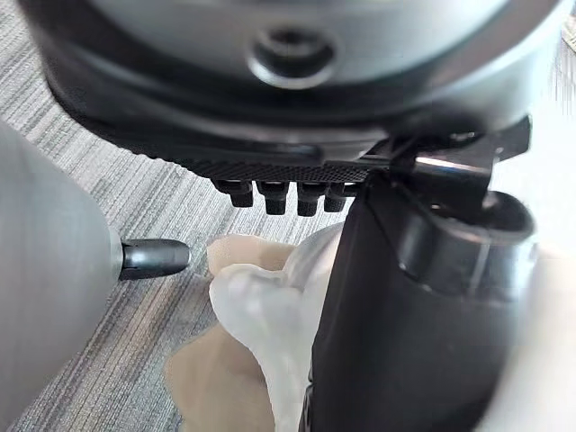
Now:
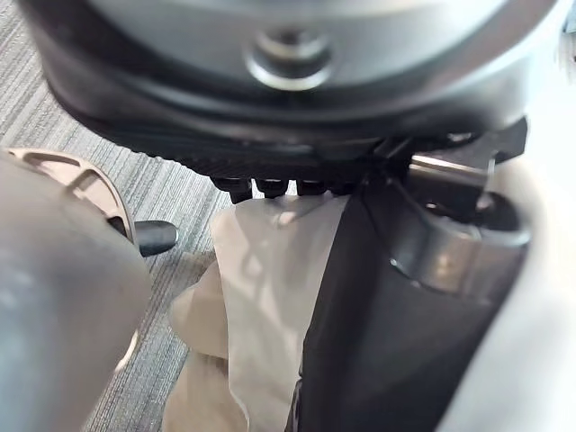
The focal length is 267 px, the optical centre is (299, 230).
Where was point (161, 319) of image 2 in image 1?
[164, 346]
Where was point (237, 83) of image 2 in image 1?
moved
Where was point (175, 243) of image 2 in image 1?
[187, 264]
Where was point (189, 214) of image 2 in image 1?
[204, 233]
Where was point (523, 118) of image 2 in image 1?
on the gripper
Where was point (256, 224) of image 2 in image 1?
hidden
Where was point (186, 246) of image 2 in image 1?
[198, 267]
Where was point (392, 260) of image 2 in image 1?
moved
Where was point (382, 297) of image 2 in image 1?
moved
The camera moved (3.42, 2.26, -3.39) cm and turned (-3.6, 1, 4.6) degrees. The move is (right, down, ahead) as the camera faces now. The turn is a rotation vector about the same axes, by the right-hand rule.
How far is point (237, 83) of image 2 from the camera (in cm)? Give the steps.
Match in image 1: it moved, so can't triangulate
Estimated depth ≈ 4.6 cm
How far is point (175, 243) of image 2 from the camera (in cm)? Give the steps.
Match in image 1: (187, 264)
Lens distortion: small
Corrected for the turn = (187, 264) rotated by (3.6, -1, -4.6) degrees = (185, 256)
Disparity in y = 256 − 243 = 13 px
Pixels from centre = 256 − 230 = 26 px
Depth = (focal length × move down − pixels from centre × move ahead) / disparity = (267 × 2.26 − 26 × (-3.39)) / 13 = (603.42 − (-88.14)) / 13 = 691.56 / 13 = 53.2 cm
